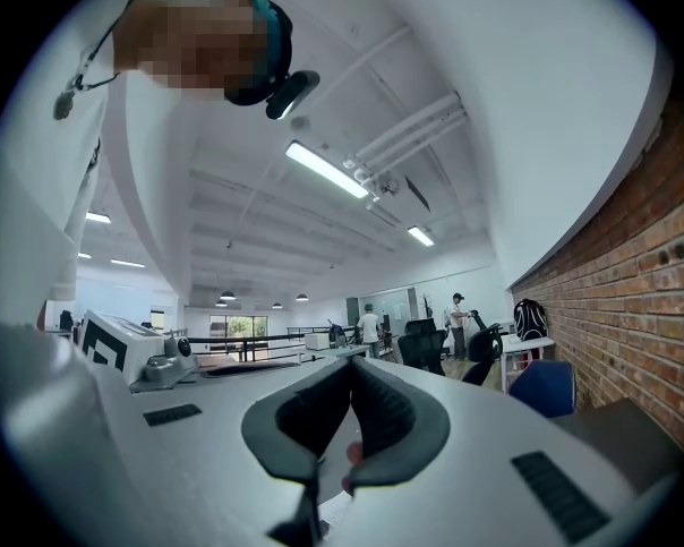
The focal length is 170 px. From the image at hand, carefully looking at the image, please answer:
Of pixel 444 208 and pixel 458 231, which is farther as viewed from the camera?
pixel 458 231

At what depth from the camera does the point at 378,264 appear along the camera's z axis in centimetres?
588.8

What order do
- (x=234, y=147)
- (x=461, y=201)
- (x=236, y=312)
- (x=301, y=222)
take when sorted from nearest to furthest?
(x=234, y=147) < (x=461, y=201) < (x=301, y=222) < (x=236, y=312)

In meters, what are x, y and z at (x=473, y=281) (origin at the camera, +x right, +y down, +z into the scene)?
(3.481, 0.211, 3.833)

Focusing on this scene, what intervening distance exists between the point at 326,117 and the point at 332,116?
0.211ft

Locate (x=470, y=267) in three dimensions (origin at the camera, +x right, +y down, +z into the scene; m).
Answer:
(3.436, -0.154, 3.919)

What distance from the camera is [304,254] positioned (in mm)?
5340

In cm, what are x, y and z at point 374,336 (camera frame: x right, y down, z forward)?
(66.1, 131.8, 339.7)

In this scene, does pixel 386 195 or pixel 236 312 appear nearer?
pixel 386 195

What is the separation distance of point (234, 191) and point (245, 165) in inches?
25.06

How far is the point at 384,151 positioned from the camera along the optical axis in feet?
5.018

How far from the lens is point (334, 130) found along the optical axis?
170.3 cm

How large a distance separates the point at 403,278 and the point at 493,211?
346.6 centimetres

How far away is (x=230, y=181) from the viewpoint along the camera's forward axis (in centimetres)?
229.1

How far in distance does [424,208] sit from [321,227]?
2533mm

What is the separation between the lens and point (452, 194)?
8.854 ft

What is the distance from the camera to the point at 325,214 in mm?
3548

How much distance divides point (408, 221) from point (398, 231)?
64.89 inches

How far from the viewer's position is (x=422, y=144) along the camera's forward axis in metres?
1.351

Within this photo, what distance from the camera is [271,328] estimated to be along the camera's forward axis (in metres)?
5.211

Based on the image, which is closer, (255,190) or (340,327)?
(255,190)

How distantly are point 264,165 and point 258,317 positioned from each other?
4628 mm

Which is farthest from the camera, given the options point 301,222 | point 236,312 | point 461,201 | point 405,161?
point 236,312
